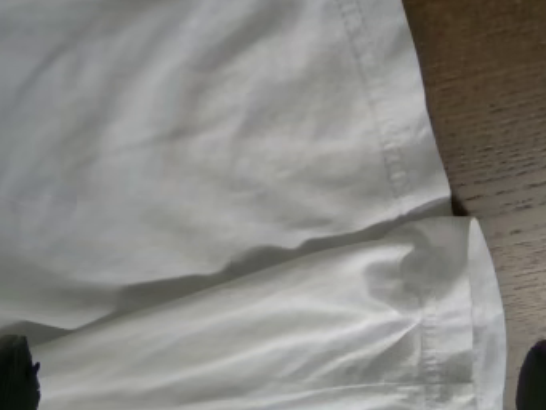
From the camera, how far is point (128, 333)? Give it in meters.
The camera is 0.235 meters from point (128, 333).
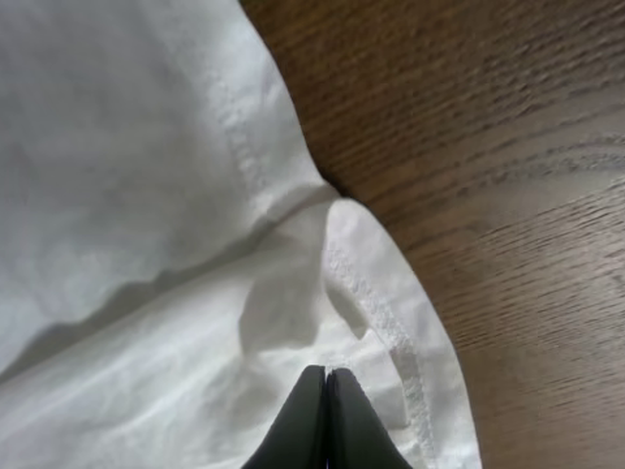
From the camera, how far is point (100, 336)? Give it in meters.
The camera is 0.147 meters from point (100, 336).
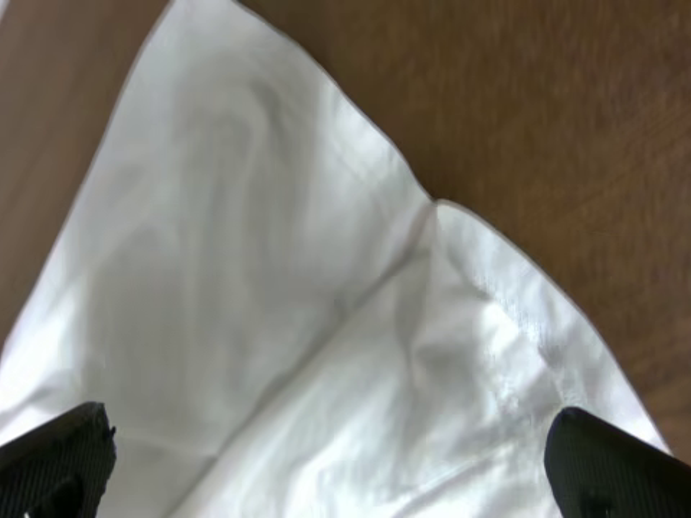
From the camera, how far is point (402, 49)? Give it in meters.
The camera is 0.182 meters from point (402, 49).
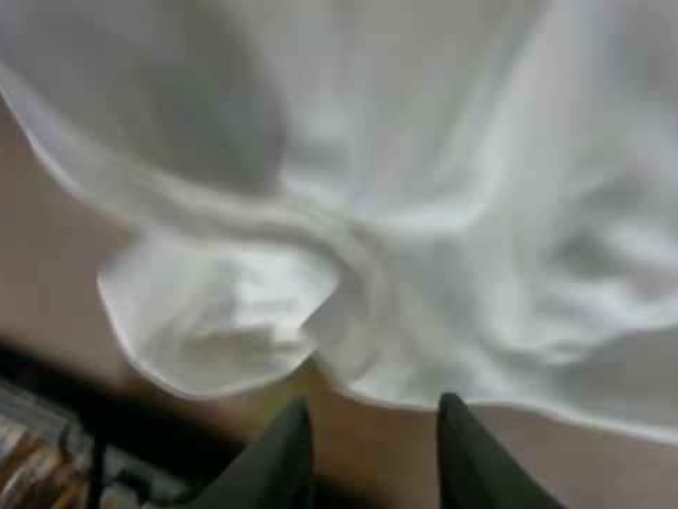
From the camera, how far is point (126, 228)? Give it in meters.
The camera is 0.205 meters from point (126, 228).
